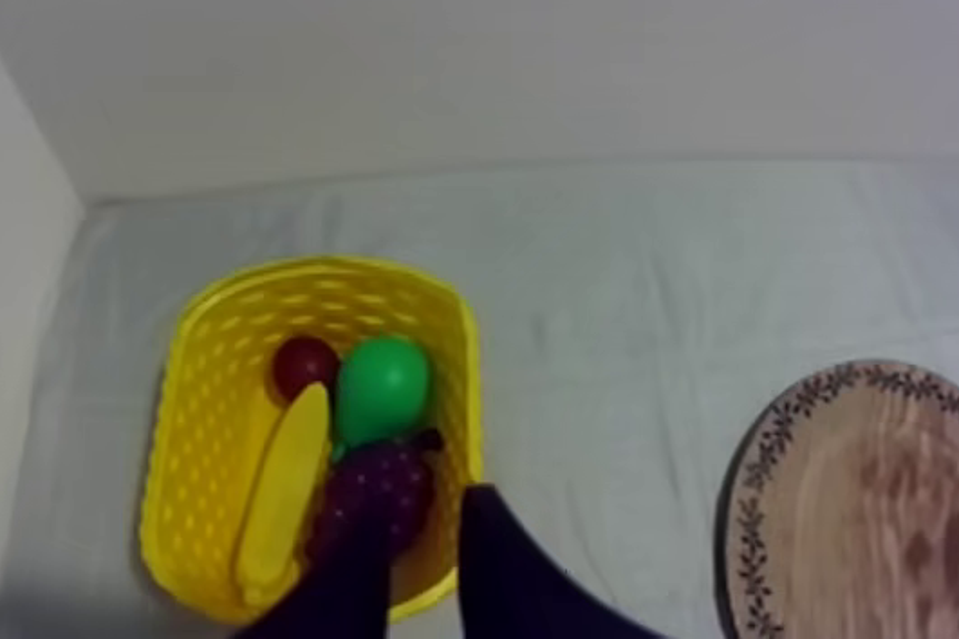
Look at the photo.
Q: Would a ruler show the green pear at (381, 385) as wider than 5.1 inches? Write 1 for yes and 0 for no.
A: 0
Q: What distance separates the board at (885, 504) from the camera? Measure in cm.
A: That's 42.0 centimeters.
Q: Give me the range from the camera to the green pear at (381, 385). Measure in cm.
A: It's roughly 45.1 centimeters from the lens.
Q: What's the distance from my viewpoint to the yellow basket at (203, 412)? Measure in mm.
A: Its depth is about 433 millimeters.
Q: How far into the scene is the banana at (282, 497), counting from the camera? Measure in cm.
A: It's roughly 43.9 centimeters from the lens.
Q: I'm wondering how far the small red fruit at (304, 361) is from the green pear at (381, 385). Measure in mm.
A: They're about 64 millimeters apart.
